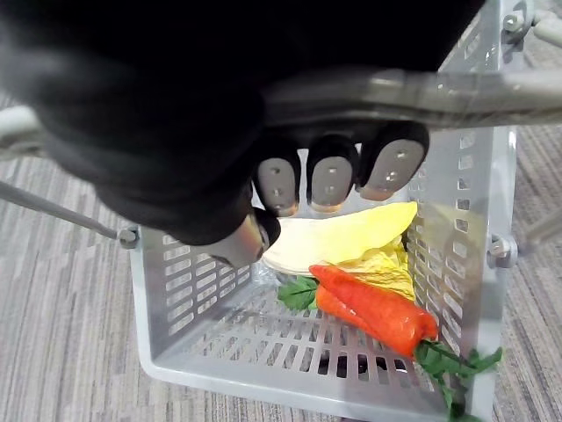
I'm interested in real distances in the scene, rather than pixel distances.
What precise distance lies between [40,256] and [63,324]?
296mm

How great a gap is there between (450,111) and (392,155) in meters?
0.018

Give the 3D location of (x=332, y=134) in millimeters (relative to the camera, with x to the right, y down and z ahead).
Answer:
(17, -26, 79)

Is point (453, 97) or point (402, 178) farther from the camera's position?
point (402, 178)

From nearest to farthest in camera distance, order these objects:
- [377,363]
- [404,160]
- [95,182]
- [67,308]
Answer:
[95,182], [404,160], [377,363], [67,308]

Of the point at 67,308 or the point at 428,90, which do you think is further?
the point at 67,308

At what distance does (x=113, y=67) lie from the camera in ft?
0.133

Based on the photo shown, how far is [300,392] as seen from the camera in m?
0.216

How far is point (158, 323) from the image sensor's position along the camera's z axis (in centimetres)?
25.8

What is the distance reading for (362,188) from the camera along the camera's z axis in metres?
0.101

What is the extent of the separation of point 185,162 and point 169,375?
10.18 inches

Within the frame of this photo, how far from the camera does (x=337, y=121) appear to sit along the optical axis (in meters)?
0.073

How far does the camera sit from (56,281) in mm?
830

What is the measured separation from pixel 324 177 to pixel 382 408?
198mm

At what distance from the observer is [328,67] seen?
6.2cm

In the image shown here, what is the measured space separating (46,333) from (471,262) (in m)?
1.039

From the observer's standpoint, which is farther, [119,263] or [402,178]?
[119,263]

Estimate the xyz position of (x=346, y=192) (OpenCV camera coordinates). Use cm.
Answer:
(2.6, -1.0, 9.4)

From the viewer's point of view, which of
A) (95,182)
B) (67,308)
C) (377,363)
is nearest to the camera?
(95,182)

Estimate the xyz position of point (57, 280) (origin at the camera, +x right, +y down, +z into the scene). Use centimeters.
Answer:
(-68.0, 18.4, 83.0)

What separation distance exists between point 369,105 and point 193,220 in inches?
2.11

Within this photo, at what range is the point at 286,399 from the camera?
0.217 m

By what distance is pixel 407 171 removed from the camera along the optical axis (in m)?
0.087
